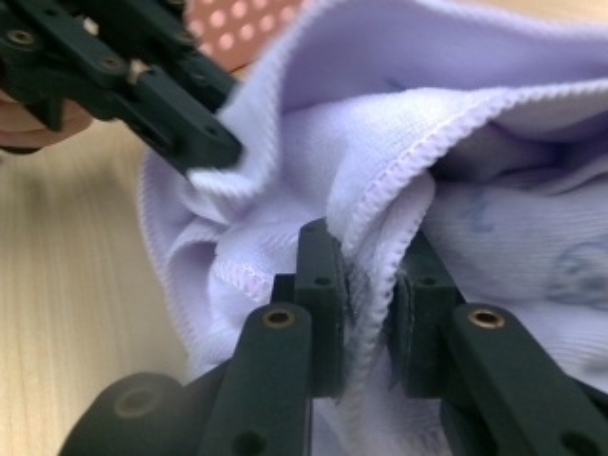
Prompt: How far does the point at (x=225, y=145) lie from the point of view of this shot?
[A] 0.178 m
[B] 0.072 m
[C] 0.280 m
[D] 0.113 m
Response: D

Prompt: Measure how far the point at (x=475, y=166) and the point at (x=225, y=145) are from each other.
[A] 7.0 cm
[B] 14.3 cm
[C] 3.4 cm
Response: A

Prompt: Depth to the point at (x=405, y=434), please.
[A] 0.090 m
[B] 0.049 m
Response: A

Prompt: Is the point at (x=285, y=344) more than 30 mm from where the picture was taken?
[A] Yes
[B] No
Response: A

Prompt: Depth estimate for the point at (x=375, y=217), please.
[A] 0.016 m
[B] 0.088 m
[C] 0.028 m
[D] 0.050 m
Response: B

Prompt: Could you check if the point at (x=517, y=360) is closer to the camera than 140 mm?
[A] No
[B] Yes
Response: B

